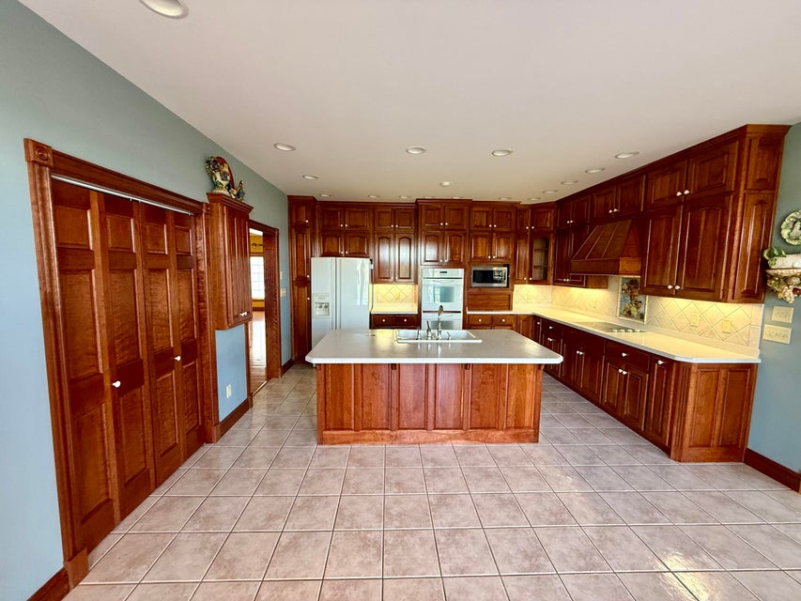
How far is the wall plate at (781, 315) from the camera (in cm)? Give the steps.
Edge pixels: (770, 314), (793, 314)
Actual size ≈ 17.7 cm
Size in the image = 793 - 770 = 23 px
Focal length ≈ 320 px
Depth = focal length * actual size / size in the image = 320 * 17.7 / 23 = 246.3 cm
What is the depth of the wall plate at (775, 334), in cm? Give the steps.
Edge pixels: (762, 331), (790, 336)
Actual size ≈ 22.7 cm
Size in the image = sqrt((790 - 762)^2 + (336 - 331)^2) = 28 px
Depth = focal length * actual size / size in the image = 320 * 22.7 / 28 = 259.4 cm
